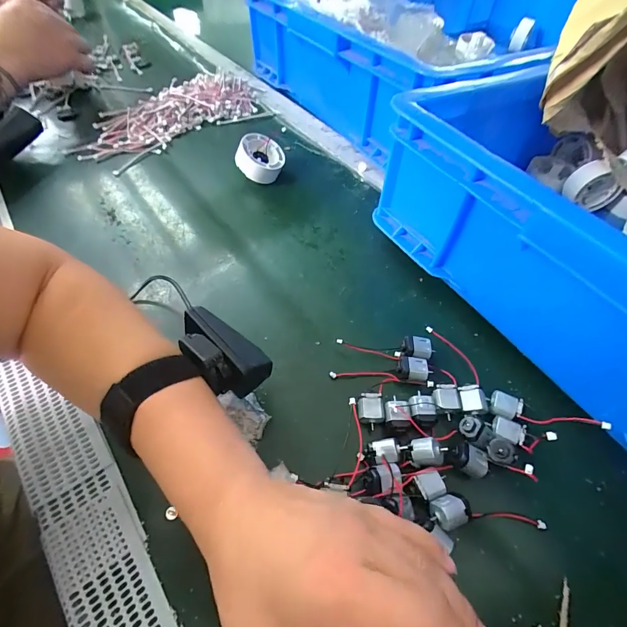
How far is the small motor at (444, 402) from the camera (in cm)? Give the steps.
Edge pixels: (448, 384), (449, 420)
True size ≈ 2.8 cm
Size in pixels = √((449 - 448)² + (420 - 384)²) = 36 px
Focal length ≈ 360 px
Depth = focal length × true size / size in pixels = 360 × 2.8 / 36 = 28.0 cm
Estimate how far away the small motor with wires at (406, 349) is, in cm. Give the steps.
Edge pixels: (337, 344), (432, 347)
True size ≈ 8.1 cm
Size in pixels = √((432 - 337)² + (347 - 344)²) = 95 px
Depth = focal length × true size / size in pixels = 360 × 8.1 / 95 = 30.7 cm
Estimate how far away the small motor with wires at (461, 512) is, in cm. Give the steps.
Edge pixels: (429, 519), (541, 519)
True size ≈ 7.4 cm
Size in pixels = 541 - 429 = 112 px
Depth = focal length × true size / size in pixels = 360 × 7.4 / 112 = 23.8 cm
